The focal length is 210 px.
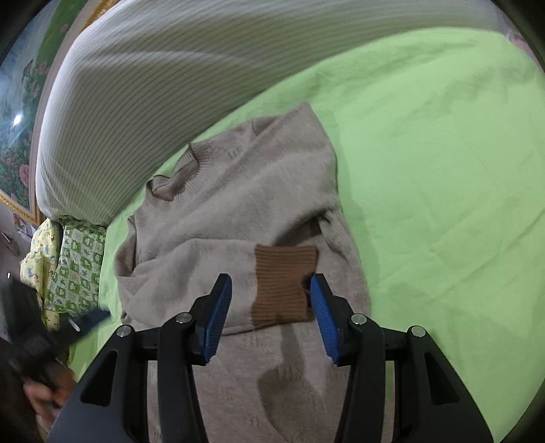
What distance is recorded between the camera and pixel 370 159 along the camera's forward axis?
188mm

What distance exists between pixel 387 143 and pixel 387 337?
0.19 meters

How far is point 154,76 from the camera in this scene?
225 millimetres

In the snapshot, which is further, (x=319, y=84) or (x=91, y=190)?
(x=91, y=190)

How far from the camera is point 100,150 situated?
293mm

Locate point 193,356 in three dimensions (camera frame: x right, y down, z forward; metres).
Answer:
(-0.029, 0.049, 0.064)

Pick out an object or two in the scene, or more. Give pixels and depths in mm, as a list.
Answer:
- beige knit sweater (238, 204): 227 mm
- bright green sheet (443, 153): 146 mm

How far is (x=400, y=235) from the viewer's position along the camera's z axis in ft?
0.51

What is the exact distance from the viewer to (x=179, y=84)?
0.25 m

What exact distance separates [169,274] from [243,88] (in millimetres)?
292

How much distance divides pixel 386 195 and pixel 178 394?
0.658 feet

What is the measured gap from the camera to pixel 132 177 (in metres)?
0.37

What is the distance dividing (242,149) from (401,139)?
0.650 ft

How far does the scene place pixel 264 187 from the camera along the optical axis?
21.7 cm

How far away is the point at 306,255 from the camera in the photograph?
17.8cm

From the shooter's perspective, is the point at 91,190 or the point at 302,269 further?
the point at 91,190

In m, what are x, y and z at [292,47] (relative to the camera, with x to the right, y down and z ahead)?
(0.032, -0.267, 0.231)

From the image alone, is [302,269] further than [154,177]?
No
